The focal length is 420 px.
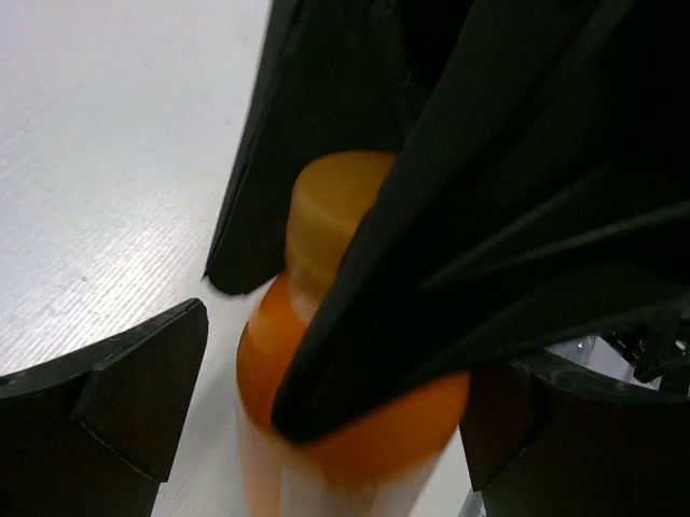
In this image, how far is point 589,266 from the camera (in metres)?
0.068

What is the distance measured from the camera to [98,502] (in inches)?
3.36

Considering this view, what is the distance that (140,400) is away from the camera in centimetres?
10.1

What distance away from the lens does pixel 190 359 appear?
13.3cm

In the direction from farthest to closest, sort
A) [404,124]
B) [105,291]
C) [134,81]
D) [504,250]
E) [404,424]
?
[134,81], [105,291], [404,124], [404,424], [504,250]

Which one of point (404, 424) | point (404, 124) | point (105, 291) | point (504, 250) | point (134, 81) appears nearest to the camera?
point (504, 250)

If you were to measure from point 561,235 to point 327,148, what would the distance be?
5.4 cm

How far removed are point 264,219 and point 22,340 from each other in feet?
0.687

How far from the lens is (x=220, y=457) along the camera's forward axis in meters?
0.250

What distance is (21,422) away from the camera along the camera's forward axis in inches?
2.50

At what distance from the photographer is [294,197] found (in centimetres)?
8.5

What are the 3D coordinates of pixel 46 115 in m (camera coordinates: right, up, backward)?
(-0.181, 0.092, -0.261)

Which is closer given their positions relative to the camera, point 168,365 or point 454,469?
point 168,365

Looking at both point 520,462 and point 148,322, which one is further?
point 148,322

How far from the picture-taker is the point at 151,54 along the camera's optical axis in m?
0.295

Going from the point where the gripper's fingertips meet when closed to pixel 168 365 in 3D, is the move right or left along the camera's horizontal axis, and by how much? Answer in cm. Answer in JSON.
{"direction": "left", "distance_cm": 4.1}

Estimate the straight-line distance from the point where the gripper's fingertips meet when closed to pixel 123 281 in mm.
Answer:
162

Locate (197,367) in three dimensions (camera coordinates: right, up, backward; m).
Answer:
(-0.046, -0.035, -0.141)

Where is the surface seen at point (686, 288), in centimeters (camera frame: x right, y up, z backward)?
(5.8, -0.4, -6.9)

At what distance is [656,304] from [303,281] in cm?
6.2

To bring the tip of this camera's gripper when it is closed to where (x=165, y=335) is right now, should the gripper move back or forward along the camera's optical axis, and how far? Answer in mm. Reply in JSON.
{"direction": "back", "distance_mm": 35}

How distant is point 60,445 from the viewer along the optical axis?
72 mm

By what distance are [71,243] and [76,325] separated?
49mm

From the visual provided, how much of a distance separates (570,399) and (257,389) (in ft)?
0.206

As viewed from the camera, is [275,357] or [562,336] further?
[275,357]

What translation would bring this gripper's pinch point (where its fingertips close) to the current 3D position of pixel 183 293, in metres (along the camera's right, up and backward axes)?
(-0.091, -0.003, -0.115)

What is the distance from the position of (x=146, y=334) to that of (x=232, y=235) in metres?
0.036
